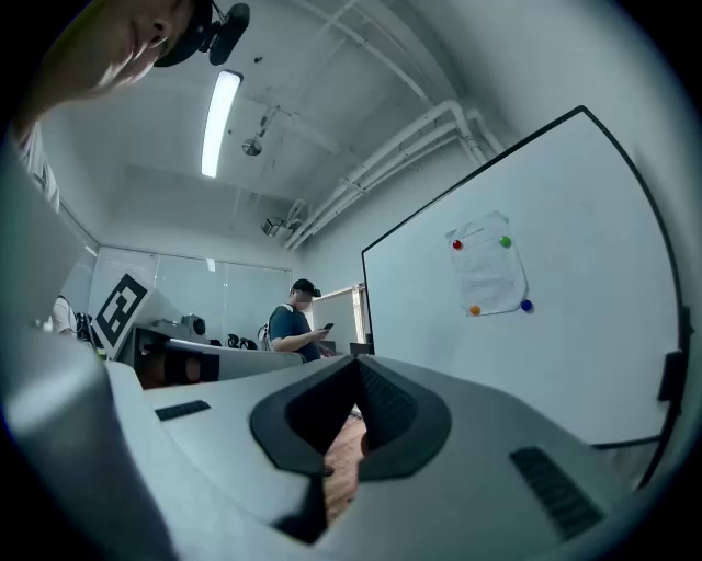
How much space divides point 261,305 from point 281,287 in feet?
1.53

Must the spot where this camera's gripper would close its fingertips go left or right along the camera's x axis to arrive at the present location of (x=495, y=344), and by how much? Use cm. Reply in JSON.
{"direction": "right", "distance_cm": 41.6}

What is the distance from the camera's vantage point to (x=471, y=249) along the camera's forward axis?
466 millimetres

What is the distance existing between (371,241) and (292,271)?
1.73m

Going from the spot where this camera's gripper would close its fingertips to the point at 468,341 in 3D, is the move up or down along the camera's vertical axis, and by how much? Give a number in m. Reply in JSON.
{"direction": "down", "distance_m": 0.154}

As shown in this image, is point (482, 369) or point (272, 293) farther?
point (272, 293)

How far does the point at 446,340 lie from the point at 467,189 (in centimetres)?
53.3

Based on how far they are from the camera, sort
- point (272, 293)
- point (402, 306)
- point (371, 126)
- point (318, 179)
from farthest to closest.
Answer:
point (272, 293) → point (318, 179) → point (371, 126) → point (402, 306)

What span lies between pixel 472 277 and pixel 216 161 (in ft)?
8.35

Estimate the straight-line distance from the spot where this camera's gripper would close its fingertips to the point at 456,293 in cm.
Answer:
53.0

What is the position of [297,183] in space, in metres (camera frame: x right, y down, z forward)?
(-0.948, -1.551, 2.457)

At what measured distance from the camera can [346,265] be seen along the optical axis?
2.33 m

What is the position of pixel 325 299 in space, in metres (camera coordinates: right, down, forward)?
(-0.498, 0.384, 2.732)

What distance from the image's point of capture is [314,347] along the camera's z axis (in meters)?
1.22

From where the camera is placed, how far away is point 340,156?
2050 millimetres

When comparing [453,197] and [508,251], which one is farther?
[453,197]

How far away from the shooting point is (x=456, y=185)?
0.50 meters

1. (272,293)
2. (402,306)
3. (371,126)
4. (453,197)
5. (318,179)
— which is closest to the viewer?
(453,197)

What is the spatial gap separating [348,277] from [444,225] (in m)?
1.80

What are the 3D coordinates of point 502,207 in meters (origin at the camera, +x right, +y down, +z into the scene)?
(0.437, -0.205, 0.371)

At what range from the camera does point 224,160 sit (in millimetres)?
1702

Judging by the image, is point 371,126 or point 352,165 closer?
point 371,126

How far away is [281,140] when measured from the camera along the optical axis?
5.555 ft

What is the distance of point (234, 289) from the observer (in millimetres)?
2290

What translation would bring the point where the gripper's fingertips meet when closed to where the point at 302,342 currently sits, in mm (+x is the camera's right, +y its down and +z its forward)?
(-344, 385, 926)

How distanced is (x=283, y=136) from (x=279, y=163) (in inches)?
17.96

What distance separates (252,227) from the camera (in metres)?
2.65
